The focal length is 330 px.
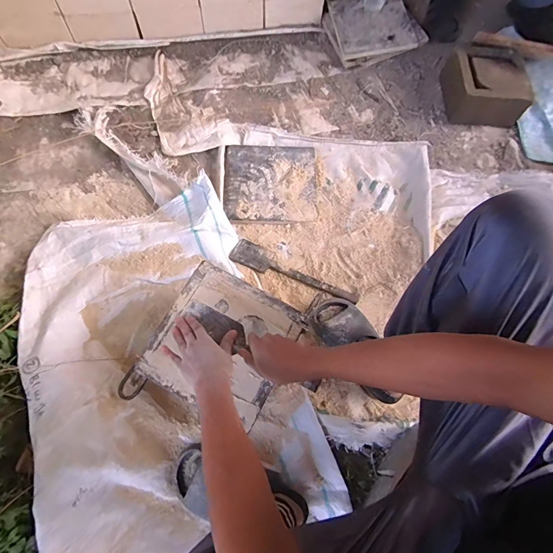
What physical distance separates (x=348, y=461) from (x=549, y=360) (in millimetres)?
514

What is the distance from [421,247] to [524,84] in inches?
22.96

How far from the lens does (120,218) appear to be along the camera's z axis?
855 millimetres

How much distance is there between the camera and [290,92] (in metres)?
1.045

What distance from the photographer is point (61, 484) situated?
0.553 m

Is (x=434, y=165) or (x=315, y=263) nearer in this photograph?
(x=315, y=263)

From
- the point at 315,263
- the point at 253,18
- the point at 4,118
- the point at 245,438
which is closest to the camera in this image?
the point at 245,438

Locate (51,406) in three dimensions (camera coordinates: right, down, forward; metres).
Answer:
(-0.415, 0.240, 0.613)

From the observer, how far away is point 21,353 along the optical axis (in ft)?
2.127

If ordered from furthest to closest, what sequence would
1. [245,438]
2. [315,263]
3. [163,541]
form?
[315,263] > [163,541] > [245,438]

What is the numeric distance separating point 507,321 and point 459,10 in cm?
120.5

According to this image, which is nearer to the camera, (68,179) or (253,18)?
(68,179)

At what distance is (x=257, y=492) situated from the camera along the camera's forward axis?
0.312 meters

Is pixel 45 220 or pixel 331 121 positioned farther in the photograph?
pixel 331 121

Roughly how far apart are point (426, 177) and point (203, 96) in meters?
0.703

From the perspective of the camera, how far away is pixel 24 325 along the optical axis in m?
0.676

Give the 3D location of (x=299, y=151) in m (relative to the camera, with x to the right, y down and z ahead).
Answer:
(0.064, -0.355, 0.943)

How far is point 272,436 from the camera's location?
67.4 centimetres

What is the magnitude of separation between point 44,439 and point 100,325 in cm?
24.1

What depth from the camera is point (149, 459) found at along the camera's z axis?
24.79 inches

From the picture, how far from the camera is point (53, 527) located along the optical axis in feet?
1.727

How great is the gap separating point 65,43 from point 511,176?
137.2 cm

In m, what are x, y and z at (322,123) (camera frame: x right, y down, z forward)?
(0.139, -0.461, 1.001)
